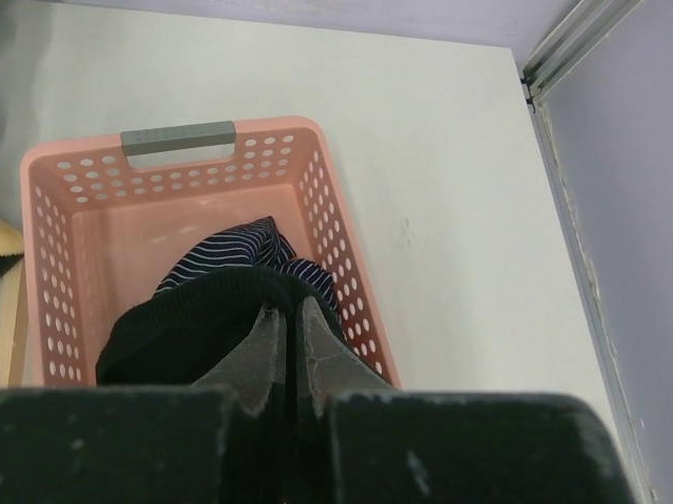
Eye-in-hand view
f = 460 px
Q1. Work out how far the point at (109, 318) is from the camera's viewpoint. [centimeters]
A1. ~33.2 centimeters

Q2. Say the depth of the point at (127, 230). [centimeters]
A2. ~35.9 centimeters

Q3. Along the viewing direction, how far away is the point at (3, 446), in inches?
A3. ~1.2 inches

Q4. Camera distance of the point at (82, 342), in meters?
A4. ~0.315 meters

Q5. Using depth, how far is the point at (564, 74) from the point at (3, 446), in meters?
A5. ~0.640 meters

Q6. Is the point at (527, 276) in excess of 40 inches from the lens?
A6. no

